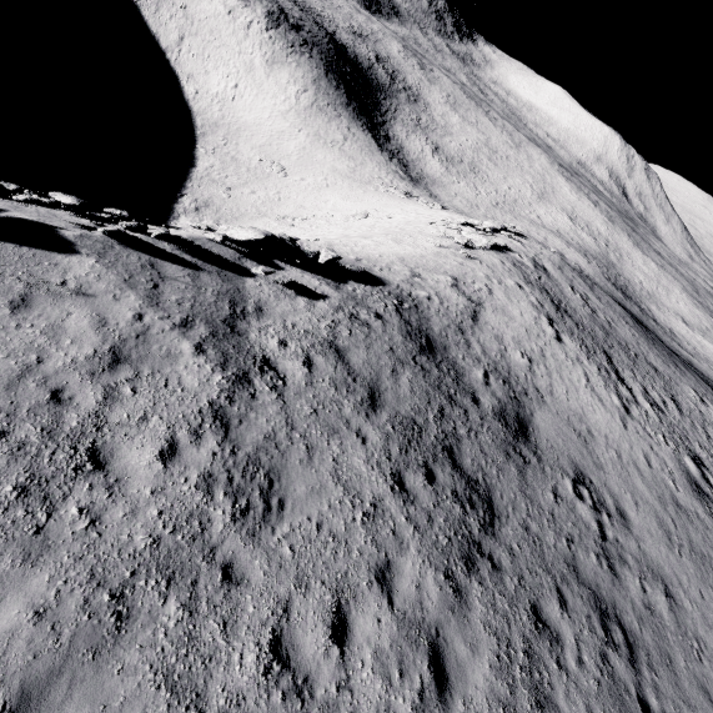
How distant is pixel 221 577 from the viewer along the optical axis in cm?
609

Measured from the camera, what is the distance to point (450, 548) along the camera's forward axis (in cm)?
846

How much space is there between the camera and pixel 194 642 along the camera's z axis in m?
5.41

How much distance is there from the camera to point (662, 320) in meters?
69.4

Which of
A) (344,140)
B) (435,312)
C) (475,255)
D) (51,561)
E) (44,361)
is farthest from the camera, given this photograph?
(344,140)

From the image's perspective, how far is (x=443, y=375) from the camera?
42.4 feet

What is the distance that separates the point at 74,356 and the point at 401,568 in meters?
7.33

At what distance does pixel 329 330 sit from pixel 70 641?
8.56 m

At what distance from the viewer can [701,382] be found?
3158 cm

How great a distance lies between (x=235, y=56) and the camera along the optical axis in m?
66.3

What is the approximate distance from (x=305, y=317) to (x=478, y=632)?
875cm

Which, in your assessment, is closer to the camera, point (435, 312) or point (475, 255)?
point (435, 312)

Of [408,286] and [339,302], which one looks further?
[408,286]

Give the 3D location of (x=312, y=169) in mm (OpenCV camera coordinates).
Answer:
(-6378, -27682, 60286)

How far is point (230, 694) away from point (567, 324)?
23.5 metres

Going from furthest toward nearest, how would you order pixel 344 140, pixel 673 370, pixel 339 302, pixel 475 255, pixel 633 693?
pixel 344 140 > pixel 673 370 > pixel 475 255 > pixel 339 302 > pixel 633 693

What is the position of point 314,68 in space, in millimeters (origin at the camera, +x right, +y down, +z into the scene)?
(-7338, -50625, 71998)

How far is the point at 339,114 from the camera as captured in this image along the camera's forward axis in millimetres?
70945

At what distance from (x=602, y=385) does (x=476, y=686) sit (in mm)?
16569

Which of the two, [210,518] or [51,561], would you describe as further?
[210,518]

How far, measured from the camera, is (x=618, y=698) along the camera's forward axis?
26.1ft

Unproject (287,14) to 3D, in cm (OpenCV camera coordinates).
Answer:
(-1229, -6178, 7445)

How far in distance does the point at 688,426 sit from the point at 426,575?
72.0ft
